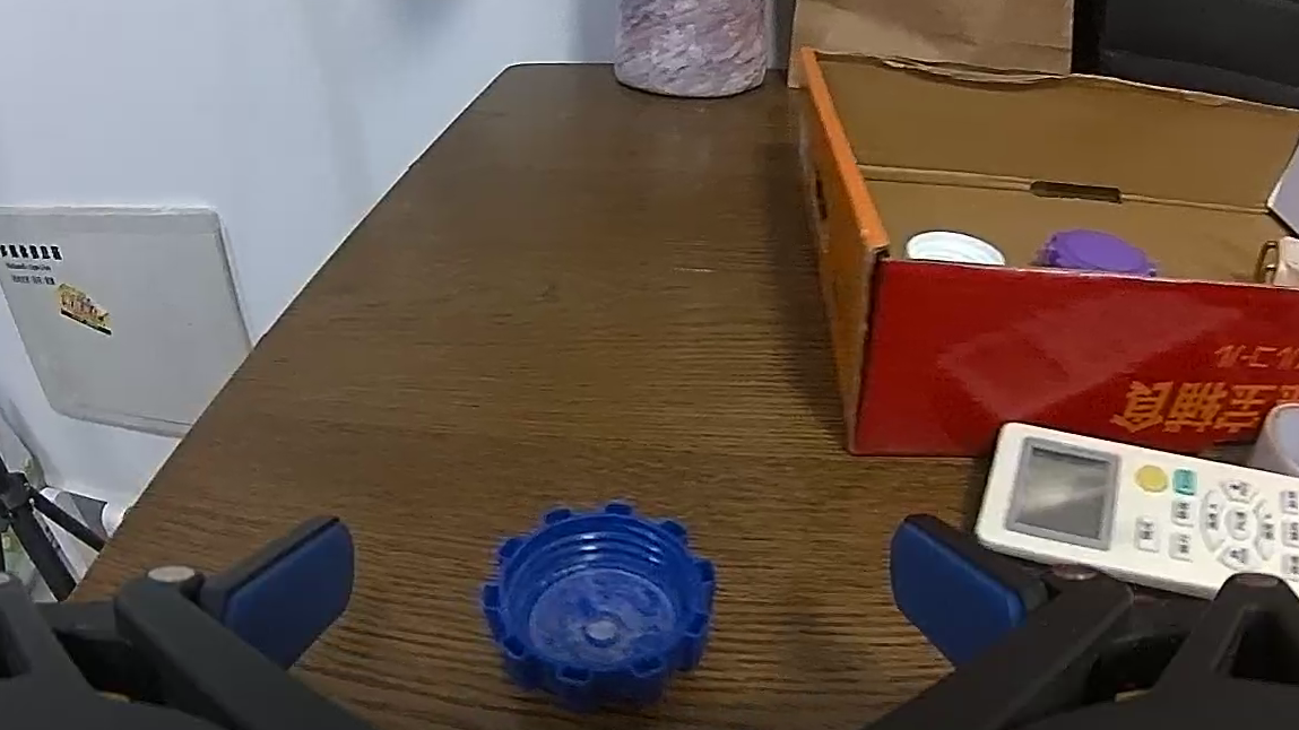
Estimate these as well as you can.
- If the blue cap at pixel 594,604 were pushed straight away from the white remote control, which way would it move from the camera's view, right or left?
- Left
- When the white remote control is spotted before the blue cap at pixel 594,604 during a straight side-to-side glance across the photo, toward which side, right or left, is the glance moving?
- Left
